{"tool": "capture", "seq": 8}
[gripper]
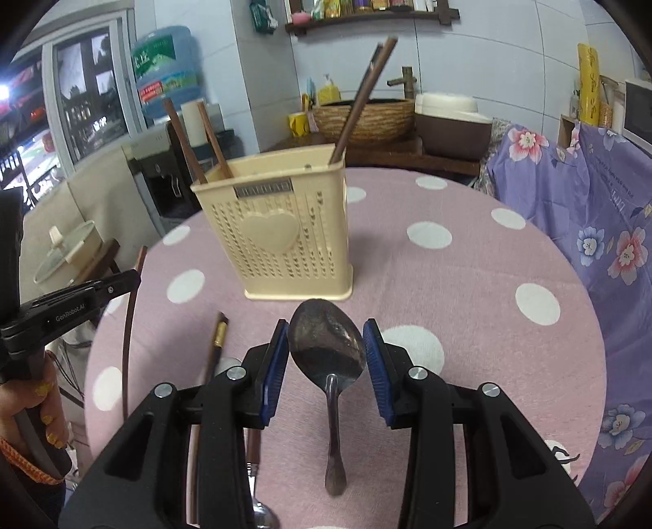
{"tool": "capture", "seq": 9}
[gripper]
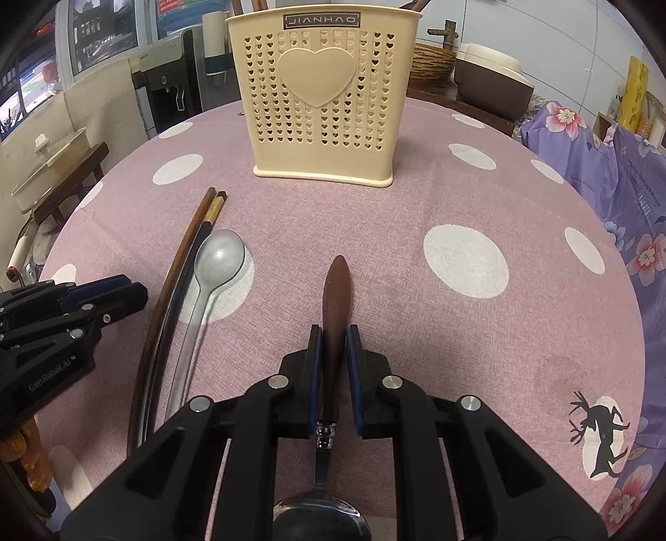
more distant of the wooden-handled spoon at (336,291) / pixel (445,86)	Pixel (445,86)
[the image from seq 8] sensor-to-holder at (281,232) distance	22.9 centimeters
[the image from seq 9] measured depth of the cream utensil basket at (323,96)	16.1 centimeters
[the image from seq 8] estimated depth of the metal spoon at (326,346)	11.7 centimeters
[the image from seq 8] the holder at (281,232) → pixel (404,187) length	35.4 centimeters
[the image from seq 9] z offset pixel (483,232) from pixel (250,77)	3.5 centimeters
